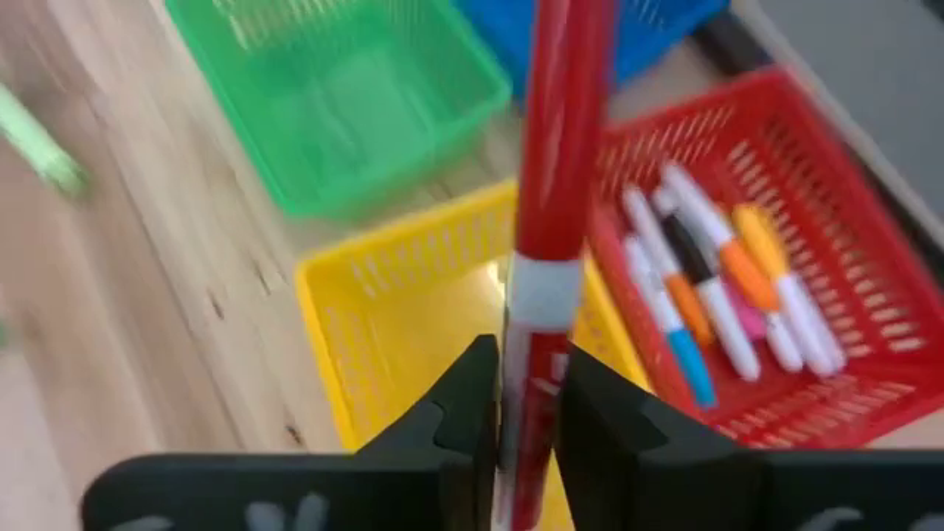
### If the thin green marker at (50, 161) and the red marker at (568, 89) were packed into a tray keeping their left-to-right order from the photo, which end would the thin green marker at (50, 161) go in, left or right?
left

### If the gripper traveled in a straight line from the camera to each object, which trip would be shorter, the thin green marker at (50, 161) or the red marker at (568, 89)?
the red marker

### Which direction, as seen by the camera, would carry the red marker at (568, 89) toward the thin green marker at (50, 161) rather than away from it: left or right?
left

